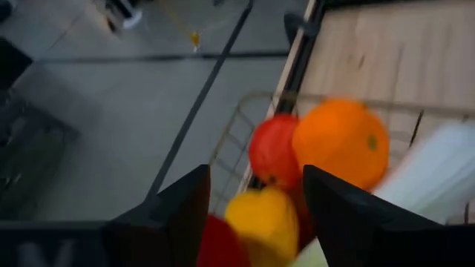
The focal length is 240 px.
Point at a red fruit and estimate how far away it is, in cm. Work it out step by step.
Position in the image: (272, 151)
Opposite edges: (273, 116), (274, 185)
Size in pixels = √((274 - 273)² + (185 - 116)²) = 69 px
Physical size ≈ 6.4 cm
Distance = focal length × physical size / size in pixels = 240 × 6.4 / 69 = 22.3 cm
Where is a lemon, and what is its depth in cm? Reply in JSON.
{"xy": [261, 222], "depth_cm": 19.1}
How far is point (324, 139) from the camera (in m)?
0.165
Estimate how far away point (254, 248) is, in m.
0.182
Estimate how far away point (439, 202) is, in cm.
13.2
